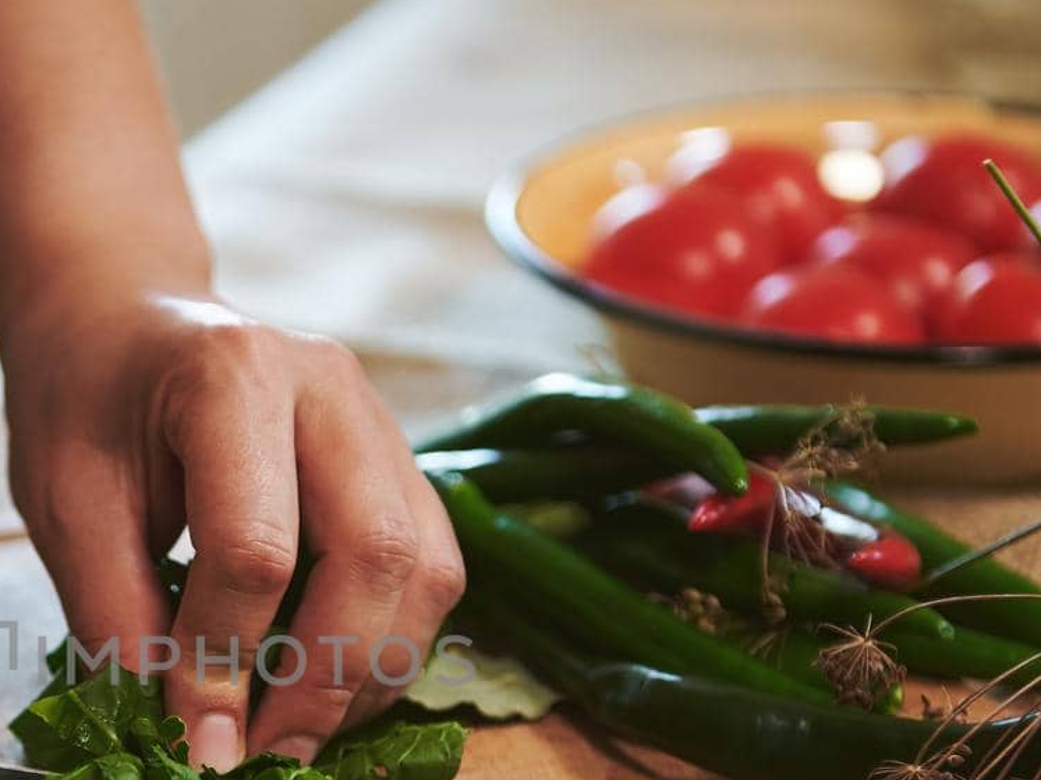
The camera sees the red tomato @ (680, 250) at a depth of 80.5 centimeters.
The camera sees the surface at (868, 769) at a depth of 61.0 centimeters.
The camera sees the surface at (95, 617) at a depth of 63.1 centimeters.
